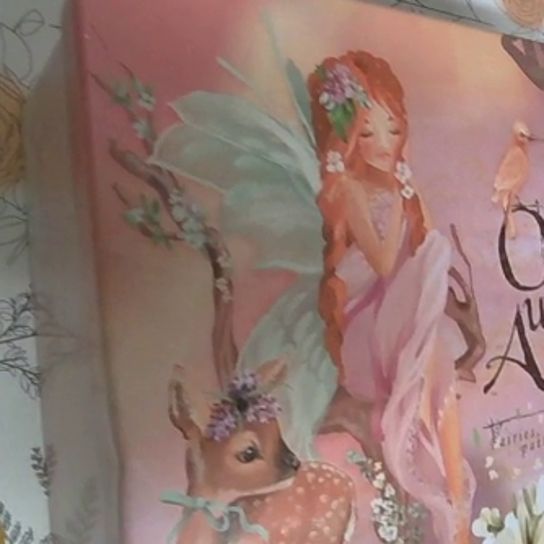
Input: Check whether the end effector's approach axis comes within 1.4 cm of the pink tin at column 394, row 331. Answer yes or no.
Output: no
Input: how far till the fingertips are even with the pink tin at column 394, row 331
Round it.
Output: 8 cm
